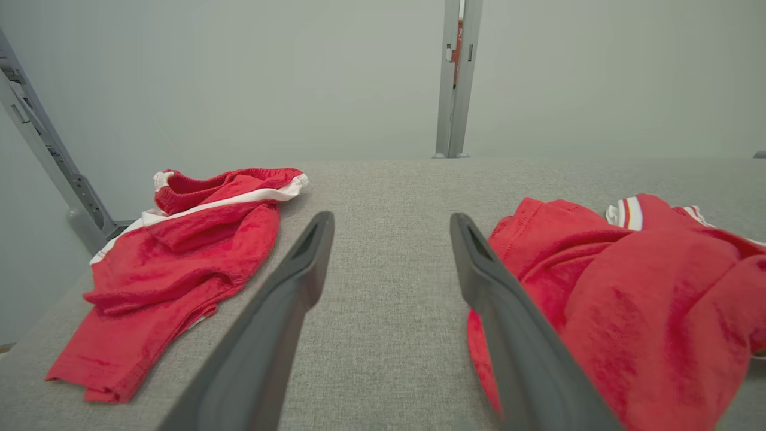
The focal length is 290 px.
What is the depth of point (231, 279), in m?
0.228
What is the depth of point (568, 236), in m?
0.209
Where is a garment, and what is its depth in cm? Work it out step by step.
Location: (222, 247)
Edge pixels: (83, 385), (247, 168)
Span in the image = √((247 − 83)² + (385 − 168)²) = 272 px
Real span ≈ 24.3 cm
Depth = focal length × real span / span in the image = 290 × 24.3 / 272 = 25.9 cm
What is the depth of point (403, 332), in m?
0.201
